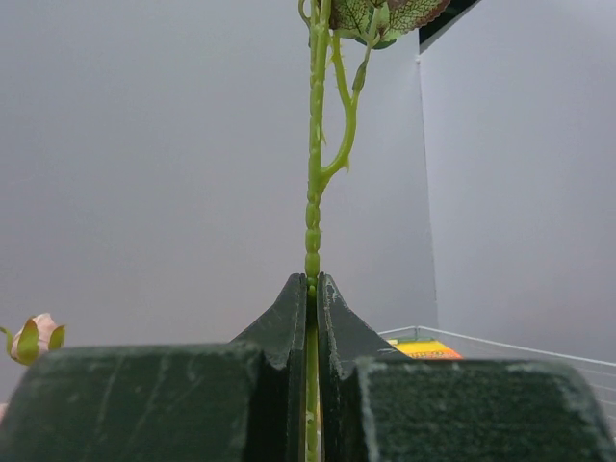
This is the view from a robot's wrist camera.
Q: How far into the scene is the point at (214, 229), counting from the camera in cm? Roughly is fine. Digits only.
A: 45
Q: How far away from the viewer does the point at (206, 310) sit in cm? Roughly is fine. Digits only.
A: 44
Q: Estimate how far from the lens the point at (549, 45) is. Report lengths in cm. Roughly is fine. Digits only.
A: 41
Q: Which object has the greater depth, the point at (63, 206) or the point at (90, 396)?
A: point at (63, 206)
Q: distance camera the point at (60, 130)
Report lengths in cm. Roughly is fine. Digits only.
A: 38
Q: I need to know: is the point at (11, 310) over 20cm from the camera? Return a boolean.
A: true
Q: Between the point at (90, 396) and the point at (206, 310), what's the distance in cm? Roughly is fine. Digits only.
A: 43
